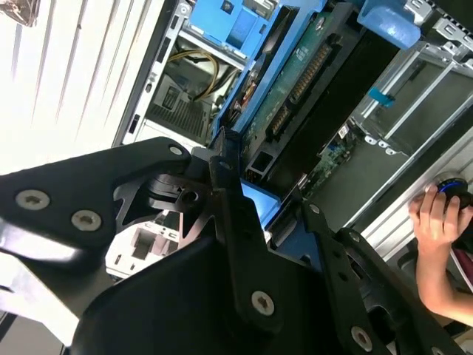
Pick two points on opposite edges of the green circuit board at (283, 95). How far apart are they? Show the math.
Real size ≈ 6.7 cm
Endpoints: (245, 161), (330, 15)
Apparent size = √((330 − 245)² + (161 − 15)²) = 169 px
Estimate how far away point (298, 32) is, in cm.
12.9
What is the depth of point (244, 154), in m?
0.14
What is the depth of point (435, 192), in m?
0.56
